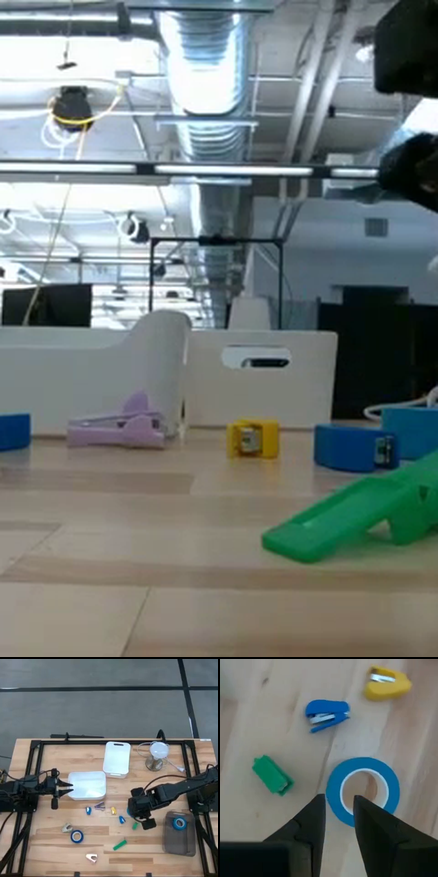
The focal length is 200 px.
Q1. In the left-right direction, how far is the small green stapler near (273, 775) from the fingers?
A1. 0.052 metres left, approximately.

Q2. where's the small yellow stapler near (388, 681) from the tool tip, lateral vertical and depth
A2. Move the gripper 0.050 metres right, 0.068 metres up and 0.100 metres forward.

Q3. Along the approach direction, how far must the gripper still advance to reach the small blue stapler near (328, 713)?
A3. 0.087 metres ahead.

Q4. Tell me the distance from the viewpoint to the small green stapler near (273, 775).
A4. Depth: 0.168 metres.

